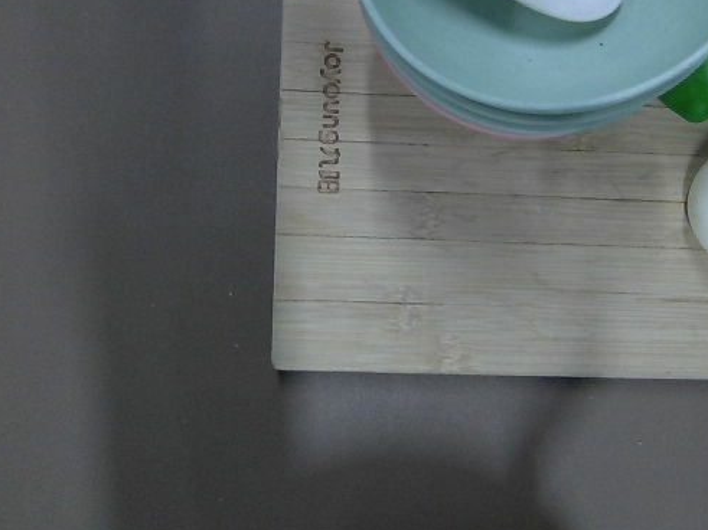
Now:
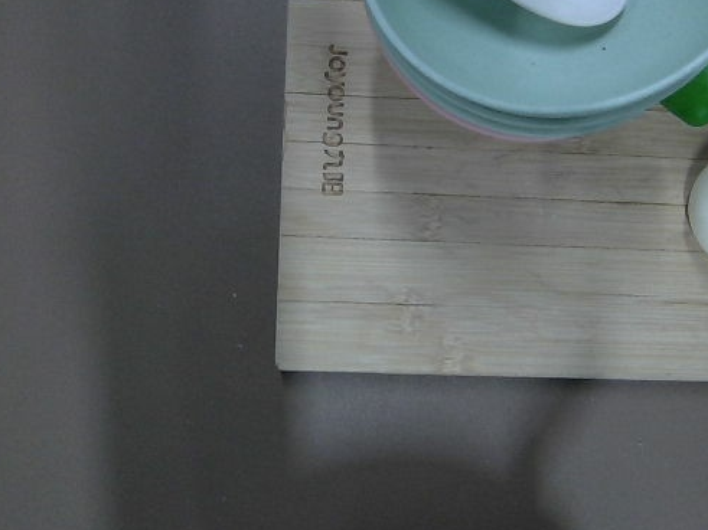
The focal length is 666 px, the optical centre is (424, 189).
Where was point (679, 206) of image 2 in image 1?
[678, 203]
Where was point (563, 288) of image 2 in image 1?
[561, 286]
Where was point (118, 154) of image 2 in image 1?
[113, 153]
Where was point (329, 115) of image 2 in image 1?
[325, 113]
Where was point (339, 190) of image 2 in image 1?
[335, 188]
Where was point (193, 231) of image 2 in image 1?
[189, 230]
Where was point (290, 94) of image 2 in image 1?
[285, 91]
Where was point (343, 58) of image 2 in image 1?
[339, 55]
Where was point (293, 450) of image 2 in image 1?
[290, 449]
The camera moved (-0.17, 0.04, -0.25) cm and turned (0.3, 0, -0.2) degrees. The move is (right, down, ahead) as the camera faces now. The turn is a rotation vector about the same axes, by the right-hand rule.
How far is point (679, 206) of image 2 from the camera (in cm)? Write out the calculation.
Match in image 1: (678, 203)
Lens distortion: small
With the camera's turn undone = (678, 203) rotated by (-0.3, 0, 0.2) degrees = (678, 207)
Shift in x = 678 - 679 = -1 px, too small to triangulate
Depth by eye ≈ 32.6 cm
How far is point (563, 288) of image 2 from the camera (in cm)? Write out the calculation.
Match in image 1: (561, 286)
Lens distortion: small
With the camera's turn undone = (561, 286) rotated by (-0.3, 0, 0.2) degrees = (561, 290)
Shift in x = 561 - 563 = -2 px, too small to triangulate
Depth by eye ≈ 32.4 cm
